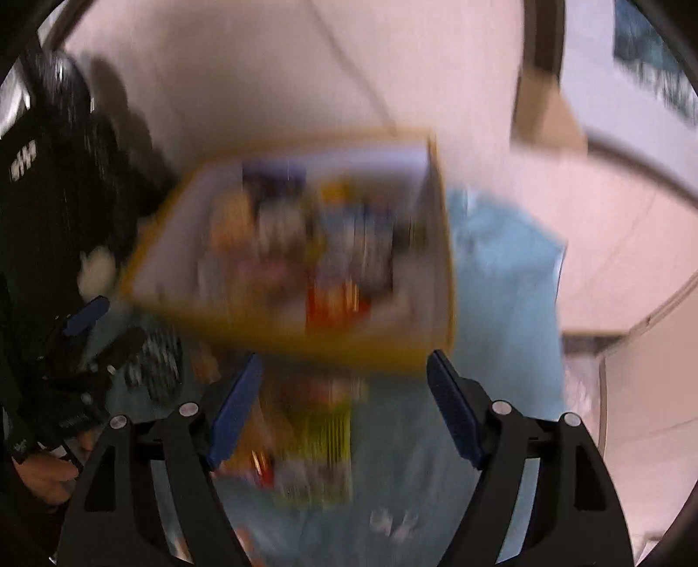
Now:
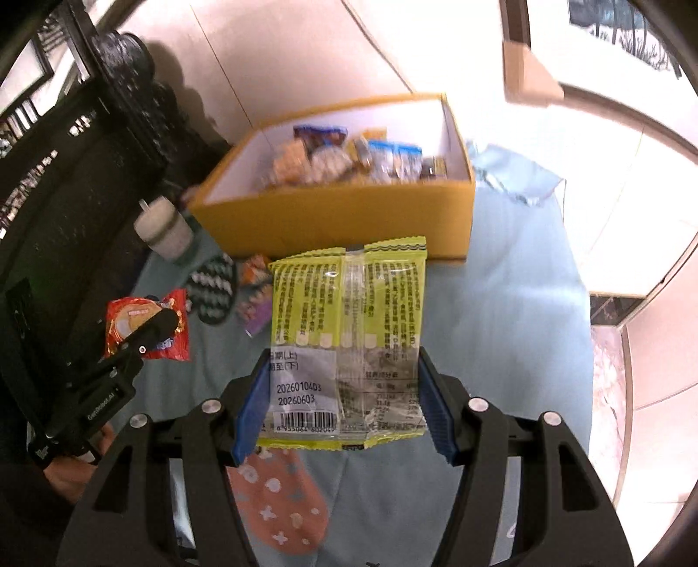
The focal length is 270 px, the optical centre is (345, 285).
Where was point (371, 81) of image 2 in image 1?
[340, 109]
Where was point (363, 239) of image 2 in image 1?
[309, 355]
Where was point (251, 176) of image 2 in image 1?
[193, 229]
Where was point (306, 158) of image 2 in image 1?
[248, 223]
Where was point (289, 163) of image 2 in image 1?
[229, 227]
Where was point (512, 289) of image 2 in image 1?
hidden
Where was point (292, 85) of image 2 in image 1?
[243, 110]
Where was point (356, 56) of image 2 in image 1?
[321, 76]
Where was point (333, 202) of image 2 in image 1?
[265, 332]
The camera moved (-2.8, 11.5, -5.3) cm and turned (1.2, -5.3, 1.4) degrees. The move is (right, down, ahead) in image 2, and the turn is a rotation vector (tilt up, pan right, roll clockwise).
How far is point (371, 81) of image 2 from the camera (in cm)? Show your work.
Same point in image 1: (340, 109)
Lens distortion: too large to triangulate
Estimated depth ≈ 34.3 cm
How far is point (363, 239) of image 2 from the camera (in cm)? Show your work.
Same point in image 1: (309, 355)
Lens distortion: small
Without the rotation = (309, 355) rotated by (-1.2, 5.3, -1.4) degrees = (336, 361)
Parallax in y = 361 - 239 = 122 px
Pixels from centre = 361 - 285 = 76 px
Depth = (focal length * move down - pixels from centre * move ahead) / parallax = (270 * 11.5 - 76 * (-5.3)) / 122 = (3105 - (-402.8)) / 122 = 3507.8 / 122 = 28.8 cm
